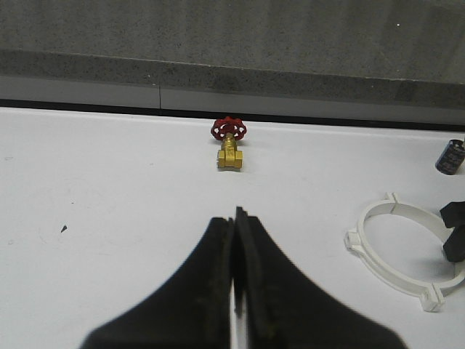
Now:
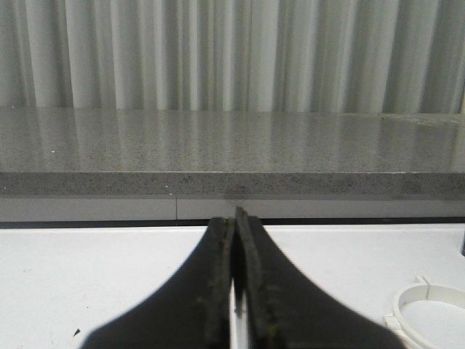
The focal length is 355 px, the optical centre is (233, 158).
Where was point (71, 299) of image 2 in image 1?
[56, 194]
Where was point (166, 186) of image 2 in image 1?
[149, 76]
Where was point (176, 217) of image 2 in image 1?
[159, 106]
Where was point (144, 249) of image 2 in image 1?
[127, 141]
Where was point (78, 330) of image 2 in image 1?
[65, 227]
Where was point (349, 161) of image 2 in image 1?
[349, 60]
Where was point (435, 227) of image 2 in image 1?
[418, 135]
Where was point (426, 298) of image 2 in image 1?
[391, 212]
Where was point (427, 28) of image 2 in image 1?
out of view
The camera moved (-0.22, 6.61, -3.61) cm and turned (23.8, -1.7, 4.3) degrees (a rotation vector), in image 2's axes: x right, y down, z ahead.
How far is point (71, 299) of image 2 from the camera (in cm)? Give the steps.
In image 1: (56, 194)
Lens distortion: small
With the camera's turn undone = (56, 194) rotated by (-23.8, 1.7, -4.3) degrees = (53, 373)
Parallax in y = 373 − 299 = 74 px
Pixels from centre = 373 − 158 = 215 px
Depth = (focal length × move down − pixels from centre × move ahead) ÷ parallax = (355 × 6.61 − 215 × (-3.61)) ÷ 74 = (2346.55 − (-776.15)) ÷ 74 = 3122.7 ÷ 74 = 42.2 cm
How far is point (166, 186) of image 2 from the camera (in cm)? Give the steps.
In image 1: (149, 76)
Lens distortion: small
With the camera's turn undone = (149, 76) rotated by (-23.8, 1.7, -4.3) degrees = (160, 232)
Parallax in y = 232 − 186 = 46 px
Pixels from centre = 232 − 158 = 74 px
Depth = (focal length × move down − pixels from centre × move ahead) ÷ parallax = (355 × 6.61 − 74 × (-3.61)) ÷ 46 = (2346.55 − (-267.14)) ÷ 46 = 2613.69 ÷ 46 = 56.8 cm
